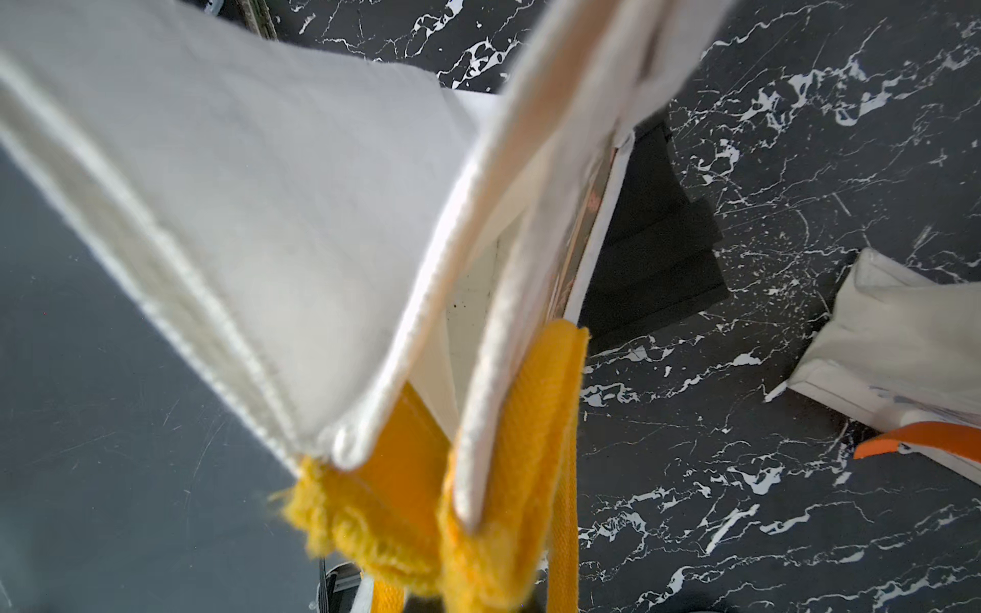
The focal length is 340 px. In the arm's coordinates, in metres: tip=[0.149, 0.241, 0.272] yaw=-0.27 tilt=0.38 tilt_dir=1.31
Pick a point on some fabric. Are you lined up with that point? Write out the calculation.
Fabric: pixel (376, 514)
Where the gripper would land: (480, 340)
Error right in the image ~ -0.014 m
Error up in the image ~ 0.028 m (as if seen from straight overhead; perspective puts the point's pixel below the landing spot)
Image right, in the arm's axes = (cos(yaw), sin(yaw)) = (cos(-0.27), sin(-0.27)) = (0.964, -0.267)
Image up, in the arm's axes = (-sin(yaw), cos(yaw)) = (0.267, 0.964)
Move = error right * image right + error up * image up = -0.014 * (0.964, -0.267) + 0.028 * (0.267, 0.964) = (-0.006, 0.031) m
Target = tip + move = (0.149, 0.241) + (-0.006, 0.031) = (0.143, 0.272) m
Length of the move = sqrt((-0.006)**2 + 0.031**2) = 0.032 m
Lined up (within 0.02 m)? 0.032 >= 0.02, so no
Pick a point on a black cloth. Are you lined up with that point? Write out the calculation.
Black cloth: pixel (655, 282)
Where the gripper would land: (480, 340)
Error right in the image ~ 0.171 m
Error up in the image ~ 0.057 m
Image right, in the arm's axes = (cos(yaw), sin(yaw)) = (cos(-0.27), sin(-0.27)) = (0.964, -0.267)
Image up, in the arm's axes = (-sin(yaw), cos(yaw)) = (0.267, 0.964)
Move = error right * image right + error up * image up = 0.171 * (0.964, -0.267) + 0.057 * (0.267, 0.964) = (0.180, 0.009) m
Target = tip + move = (0.149, 0.241) + (0.180, 0.009) = (0.329, 0.250) m
Length of the move = sqrt(0.180**2 + 0.009**2) = 0.180 m
Lined up (within 0.02 m)? 0.180 >= 0.02, so no
